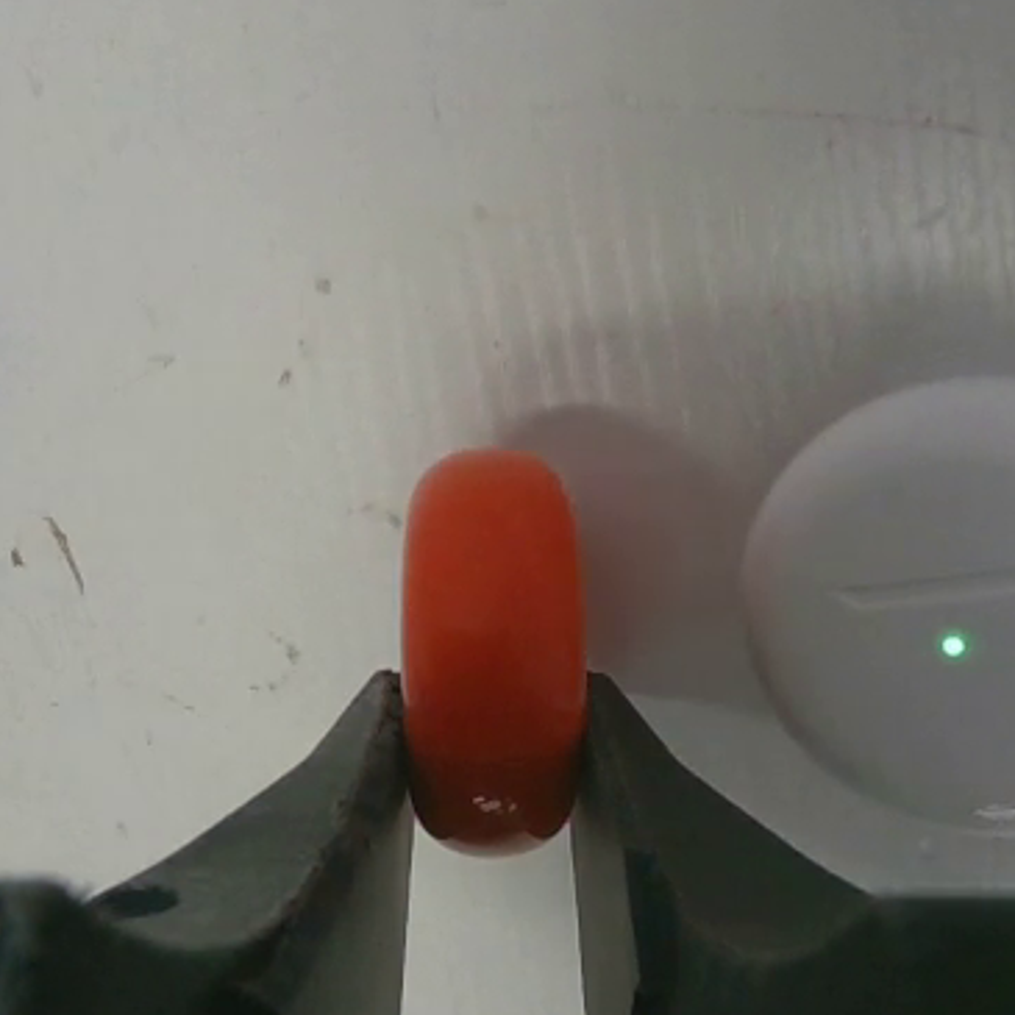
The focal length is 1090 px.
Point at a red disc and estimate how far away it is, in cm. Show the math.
Location: (493, 582)
Edge pixels: (494, 451), (494, 852)
Size in pixels = 852 - 451 = 401 px
Physical size: about 4.6 cm
Distance = focal length * physical size / size in pixels = 1090 * 4.6 / 401 = 12.5 cm
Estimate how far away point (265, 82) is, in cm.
15.7
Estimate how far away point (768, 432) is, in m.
0.134
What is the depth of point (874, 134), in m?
0.118
